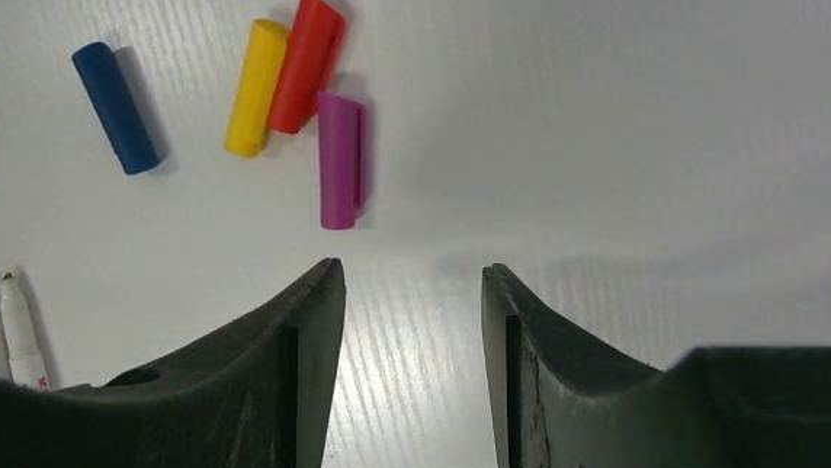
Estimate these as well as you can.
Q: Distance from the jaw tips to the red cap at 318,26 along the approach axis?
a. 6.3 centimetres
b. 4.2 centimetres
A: a.
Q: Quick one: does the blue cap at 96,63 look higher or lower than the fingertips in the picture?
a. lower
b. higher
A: b.
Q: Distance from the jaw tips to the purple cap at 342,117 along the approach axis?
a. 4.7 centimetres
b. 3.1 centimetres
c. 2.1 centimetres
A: a.
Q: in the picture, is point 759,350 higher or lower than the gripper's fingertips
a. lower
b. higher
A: a.
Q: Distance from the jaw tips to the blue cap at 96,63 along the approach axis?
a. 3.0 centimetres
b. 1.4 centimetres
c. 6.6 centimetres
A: c.
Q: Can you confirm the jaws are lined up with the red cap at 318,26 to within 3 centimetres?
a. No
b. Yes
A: a.
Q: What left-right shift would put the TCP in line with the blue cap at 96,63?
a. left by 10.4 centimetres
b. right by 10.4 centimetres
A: a.
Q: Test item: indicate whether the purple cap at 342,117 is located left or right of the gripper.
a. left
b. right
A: a.
